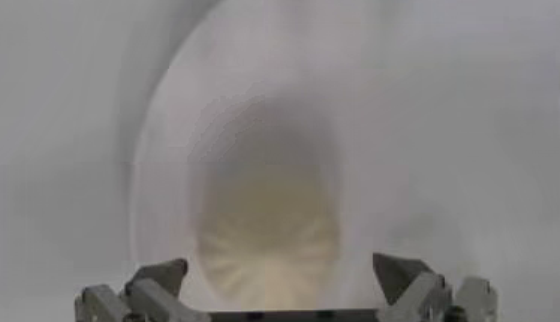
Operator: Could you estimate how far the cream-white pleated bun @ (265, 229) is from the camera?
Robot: 293 mm.
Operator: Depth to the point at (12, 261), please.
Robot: 287 mm.
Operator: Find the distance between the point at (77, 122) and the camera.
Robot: 289 mm.
